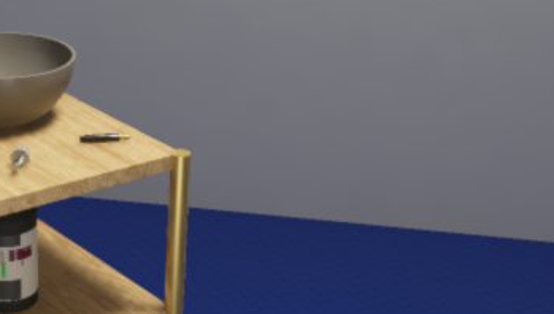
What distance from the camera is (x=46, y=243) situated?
1394mm

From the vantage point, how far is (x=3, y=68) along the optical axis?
1.314 metres

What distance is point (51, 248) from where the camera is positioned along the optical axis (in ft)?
4.540

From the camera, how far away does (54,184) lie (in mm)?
1113
